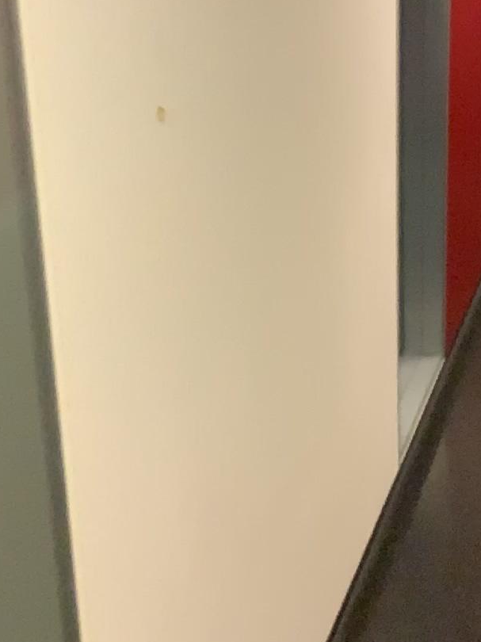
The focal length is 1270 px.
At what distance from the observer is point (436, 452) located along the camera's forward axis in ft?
8.68

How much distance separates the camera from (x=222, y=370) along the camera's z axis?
4.77ft

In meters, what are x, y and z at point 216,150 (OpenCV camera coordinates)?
(-0.03, -0.18, 1.37)

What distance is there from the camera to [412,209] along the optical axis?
2393 millimetres

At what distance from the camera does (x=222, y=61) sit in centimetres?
136

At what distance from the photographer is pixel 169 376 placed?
4.23ft

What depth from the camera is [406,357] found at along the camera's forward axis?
246 cm

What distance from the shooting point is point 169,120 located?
4.01ft

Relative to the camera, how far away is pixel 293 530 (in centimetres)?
179

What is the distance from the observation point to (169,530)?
1340 millimetres
